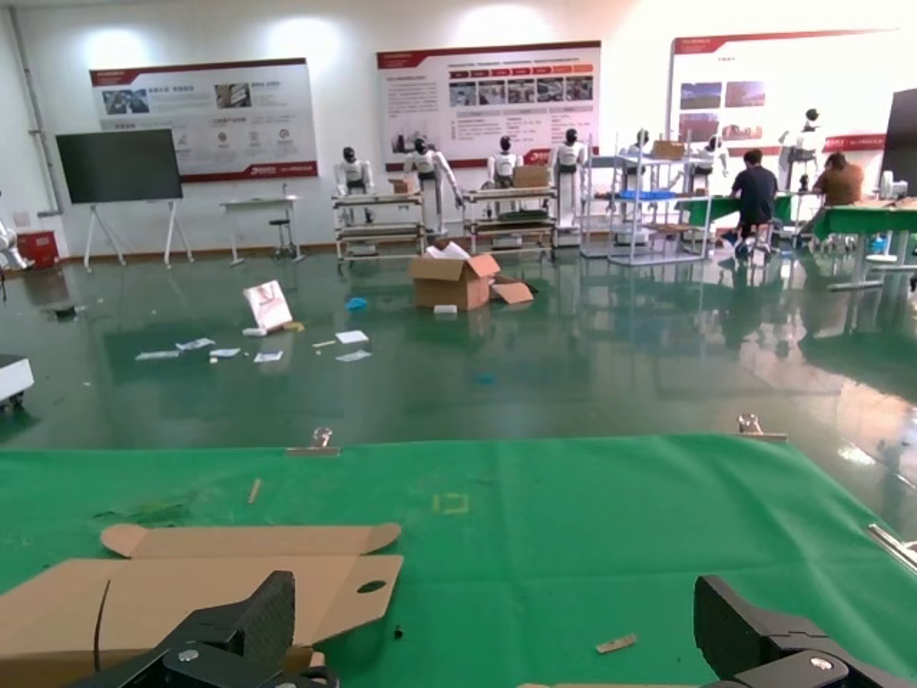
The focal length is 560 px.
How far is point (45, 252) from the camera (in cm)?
665.5
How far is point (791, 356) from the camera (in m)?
3.675
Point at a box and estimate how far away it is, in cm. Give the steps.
Position in the image: (444, 280)
Edge pixels: (415, 283), (488, 281)
Apparent size = sqrt((488 - 415)^2 + (283 - 281)^2) = 73 px
True size: about 58.6 cm
Distance = focal length * true size / apparent size = 560 * 58.6 / 73 = 449.5 cm
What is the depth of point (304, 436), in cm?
272.7
